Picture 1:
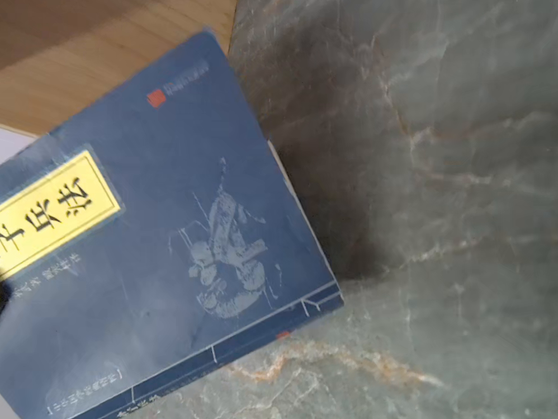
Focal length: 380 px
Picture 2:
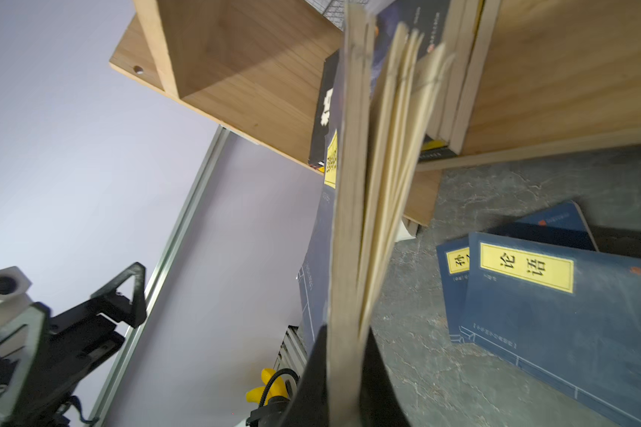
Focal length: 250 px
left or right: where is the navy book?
Right.
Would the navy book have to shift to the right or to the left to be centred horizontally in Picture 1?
Right.
